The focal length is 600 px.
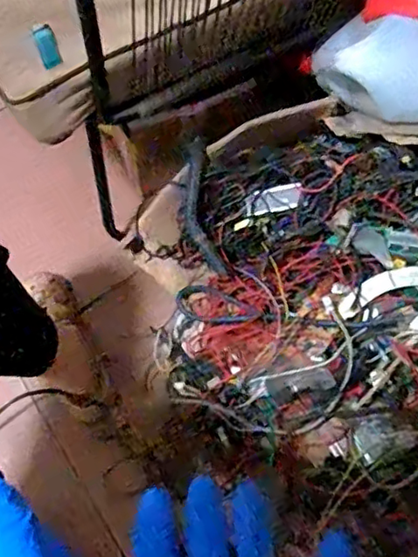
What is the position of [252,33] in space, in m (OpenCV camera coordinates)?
(0.062, -0.346, 0.813)

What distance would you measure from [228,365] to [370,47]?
0.50 metres

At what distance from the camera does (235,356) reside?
0.93m

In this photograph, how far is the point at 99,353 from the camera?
937 mm

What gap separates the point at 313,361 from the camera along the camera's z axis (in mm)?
913

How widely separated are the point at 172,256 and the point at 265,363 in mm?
209

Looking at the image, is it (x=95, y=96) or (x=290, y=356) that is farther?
(x=290, y=356)

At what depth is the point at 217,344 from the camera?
36.84 inches

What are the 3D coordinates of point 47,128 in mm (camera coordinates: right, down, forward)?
(-210, -194, 749)

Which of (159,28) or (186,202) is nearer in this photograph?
(159,28)

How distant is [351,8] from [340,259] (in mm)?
380

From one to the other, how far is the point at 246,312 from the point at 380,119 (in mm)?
351

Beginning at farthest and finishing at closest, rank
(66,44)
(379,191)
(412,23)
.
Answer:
(379,191) > (412,23) > (66,44)

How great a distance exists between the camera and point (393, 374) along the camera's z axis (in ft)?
2.88

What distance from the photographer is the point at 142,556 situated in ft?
1.01

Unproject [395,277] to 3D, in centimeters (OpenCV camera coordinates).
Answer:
(27.5, -0.5, 91.5)

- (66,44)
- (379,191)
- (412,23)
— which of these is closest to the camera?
(66,44)

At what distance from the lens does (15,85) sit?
2.297 ft

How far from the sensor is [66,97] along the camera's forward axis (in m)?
0.71

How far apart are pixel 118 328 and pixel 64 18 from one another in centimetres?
46.9

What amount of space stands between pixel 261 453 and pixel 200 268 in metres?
0.28

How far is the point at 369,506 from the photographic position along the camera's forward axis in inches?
32.24

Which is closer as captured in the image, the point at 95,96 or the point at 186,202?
the point at 95,96
